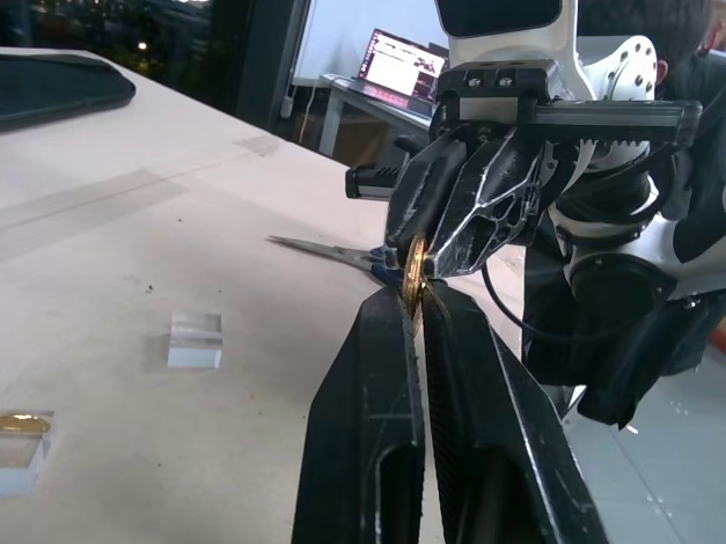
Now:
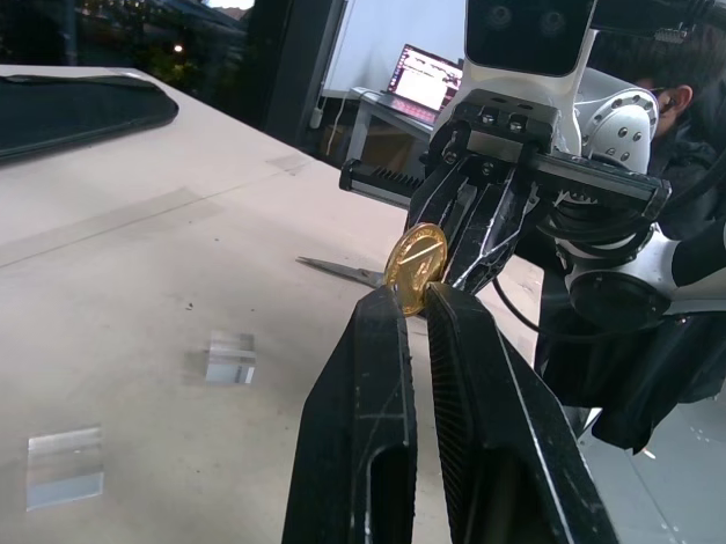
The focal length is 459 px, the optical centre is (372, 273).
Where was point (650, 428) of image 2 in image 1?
[634, 403]
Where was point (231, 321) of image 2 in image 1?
[196, 302]
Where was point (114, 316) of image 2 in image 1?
[62, 301]
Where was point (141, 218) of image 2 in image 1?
[95, 199]
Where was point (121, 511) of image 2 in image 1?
[66, 513]
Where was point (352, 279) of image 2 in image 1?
[327, 257]
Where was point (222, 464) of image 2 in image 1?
[188, 455]
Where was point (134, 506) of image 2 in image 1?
[84, 507]
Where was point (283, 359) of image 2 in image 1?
[254, 340]
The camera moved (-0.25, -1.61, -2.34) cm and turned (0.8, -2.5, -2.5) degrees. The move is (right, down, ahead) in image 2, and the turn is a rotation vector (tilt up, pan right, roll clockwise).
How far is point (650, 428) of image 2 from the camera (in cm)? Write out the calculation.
Match in image 1: (634, 403)
Lens distortion: small
Without the rotation = (634, 403) rotated by (-0.8, 2.5, 2.5) degrees = (656, 426)
Shift in x = 656 - 650 = 6 px, too small to triangulate
Depth ≈ 99.2 cm
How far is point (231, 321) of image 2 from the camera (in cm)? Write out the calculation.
Match in image 1: (196, 302)
Lens distortion: small
Without the rotation = (196, 302) rotated by (-0.8, 2.5, 2.5) degrees = (217, 301)
Shift in y = 301 - 321 = -20 px
Pixels from centre = 301 - 273 = 28 px
Depth = (focal length * move down - pixels from centre * move ahead) / shift = (459 * (-1.61) - 28 * (-2.34)) / (-20) = (-738.99 - (-65.52)) / (-20) = -673.47 / (-20) = 33.7 cm
